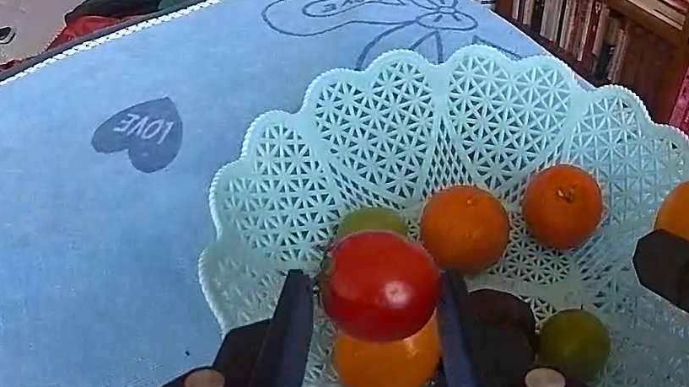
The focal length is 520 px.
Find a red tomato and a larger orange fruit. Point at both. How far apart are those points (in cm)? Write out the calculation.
Red tomato: at (380, 285), depth ≈ 10.8 cm
Larger orange fruit: at (465, 224), depth ≈ 21.3 cm
Gap across the image ≈ 3.7 cm
Depth gap = 21.3 − 10.8 = 10.5 cm
Distance = √(gap across the image² + depth gap²) = √(3.7² + 10.5²) = 11.1 cm
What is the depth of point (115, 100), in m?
0.343
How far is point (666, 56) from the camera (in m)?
1.319
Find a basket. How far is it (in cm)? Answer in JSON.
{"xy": [404, 129], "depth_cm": 27.4}
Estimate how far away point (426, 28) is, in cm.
39.0
